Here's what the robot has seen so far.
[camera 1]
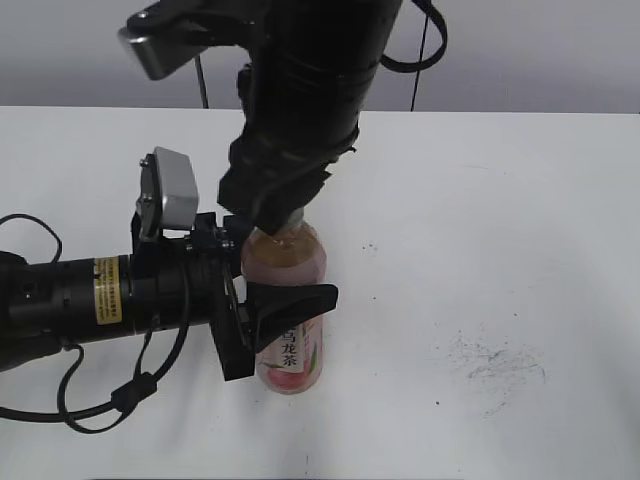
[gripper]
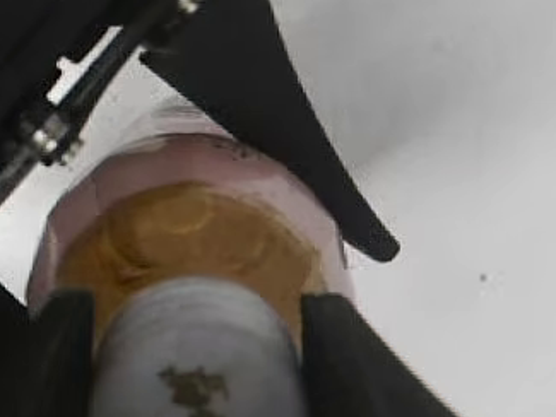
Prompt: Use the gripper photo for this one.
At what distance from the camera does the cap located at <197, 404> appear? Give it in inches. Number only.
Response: 4

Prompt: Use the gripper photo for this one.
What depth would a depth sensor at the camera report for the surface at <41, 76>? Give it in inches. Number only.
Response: 5

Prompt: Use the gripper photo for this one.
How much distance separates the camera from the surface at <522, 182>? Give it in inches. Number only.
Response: 13

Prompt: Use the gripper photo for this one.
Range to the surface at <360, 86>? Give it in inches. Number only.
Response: 12

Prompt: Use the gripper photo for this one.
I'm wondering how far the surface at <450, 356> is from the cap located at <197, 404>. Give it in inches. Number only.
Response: 10

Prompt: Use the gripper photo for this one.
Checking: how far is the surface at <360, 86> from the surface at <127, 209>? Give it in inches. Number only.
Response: 8

